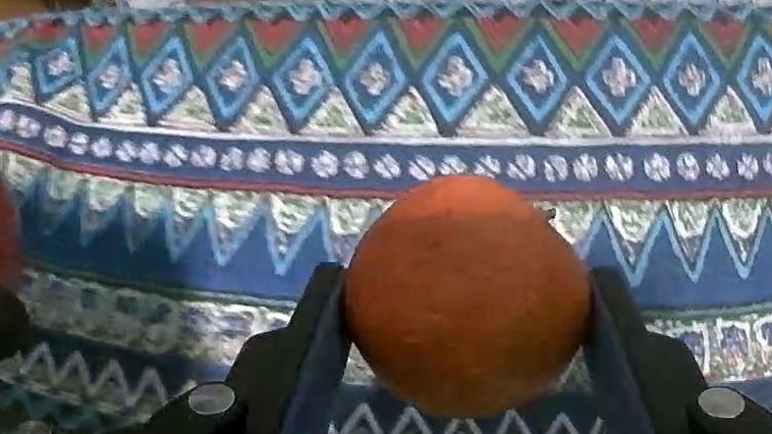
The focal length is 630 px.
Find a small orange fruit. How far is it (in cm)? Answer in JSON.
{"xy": [465, 295], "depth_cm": 9.5}
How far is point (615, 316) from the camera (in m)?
0.095
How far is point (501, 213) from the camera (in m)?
0.102
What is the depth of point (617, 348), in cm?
8.8
